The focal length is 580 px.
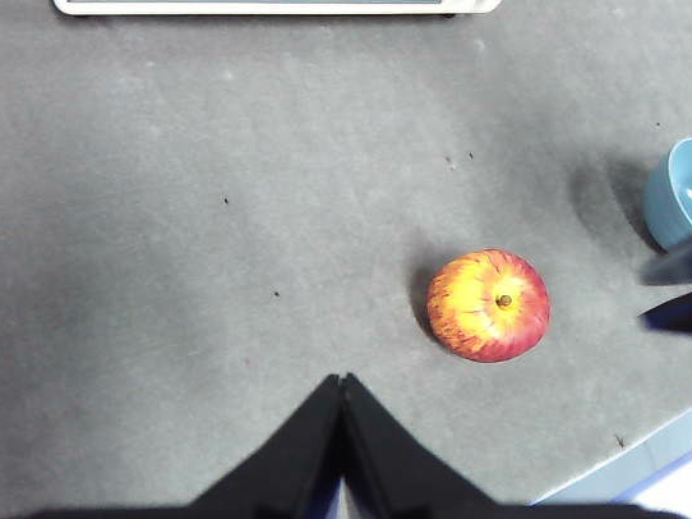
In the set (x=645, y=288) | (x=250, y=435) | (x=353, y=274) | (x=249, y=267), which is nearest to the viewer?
(x=250, y=435)

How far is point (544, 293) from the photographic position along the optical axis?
1.228 feet

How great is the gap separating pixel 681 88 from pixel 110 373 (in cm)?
63.8

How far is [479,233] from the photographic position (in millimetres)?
459

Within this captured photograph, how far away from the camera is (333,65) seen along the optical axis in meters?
0.473

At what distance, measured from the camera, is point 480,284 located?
36.1 centimetres

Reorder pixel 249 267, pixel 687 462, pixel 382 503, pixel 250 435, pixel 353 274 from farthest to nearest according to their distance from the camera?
pixel 687 462 → pixel 353 274 → pixel 249 267 → pixel 250 435 → pixel 382 503

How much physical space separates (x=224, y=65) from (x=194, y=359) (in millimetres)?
224

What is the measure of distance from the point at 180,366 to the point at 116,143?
15.3 centimetres

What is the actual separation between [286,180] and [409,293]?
0.388 ft

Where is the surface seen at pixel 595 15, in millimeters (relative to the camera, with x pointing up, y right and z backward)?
(260, 267, -634)

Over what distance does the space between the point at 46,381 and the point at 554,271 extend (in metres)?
0.370

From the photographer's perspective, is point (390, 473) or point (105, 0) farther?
point (105, 0)

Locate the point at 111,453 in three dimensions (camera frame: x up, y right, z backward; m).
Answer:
(-0.102, -0.124, -0.304)

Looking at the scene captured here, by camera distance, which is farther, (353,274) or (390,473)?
(353,274)

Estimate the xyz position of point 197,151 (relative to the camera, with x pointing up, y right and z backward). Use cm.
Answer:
(7.4, -10.1, -39.7)

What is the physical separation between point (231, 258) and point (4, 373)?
0.141m

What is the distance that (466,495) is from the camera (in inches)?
3.13

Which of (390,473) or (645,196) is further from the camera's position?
(645,196)

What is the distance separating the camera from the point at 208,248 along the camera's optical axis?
371 millimetres

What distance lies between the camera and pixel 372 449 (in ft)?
0.304

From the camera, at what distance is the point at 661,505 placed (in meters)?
0.416

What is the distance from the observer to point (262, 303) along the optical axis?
369 mm
